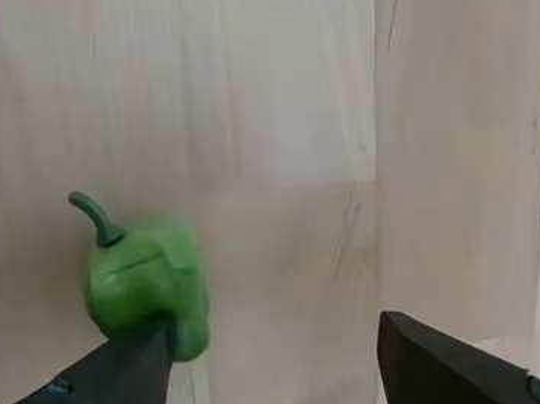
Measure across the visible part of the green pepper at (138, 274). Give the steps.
Physical size ≈ 2.4 cm
Edges: (86, 284), (199, 264)
Size in pixels = sqrt((199 - 86)^2 + (284 - 264)^2) = 115 px
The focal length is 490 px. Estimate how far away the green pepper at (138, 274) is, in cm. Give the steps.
Distance from the camera = focal length * physical size / size in pixels = 490 * 2.4 / 115 = 10.2 cm
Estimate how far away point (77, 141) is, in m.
0.115
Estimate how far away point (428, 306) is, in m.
0.132
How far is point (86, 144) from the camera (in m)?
0.115
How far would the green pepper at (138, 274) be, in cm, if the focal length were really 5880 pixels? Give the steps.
Distance from the camera = focal length * physical size / size in pixels = 5880 * 2.4 / 115 = 122.7 cm
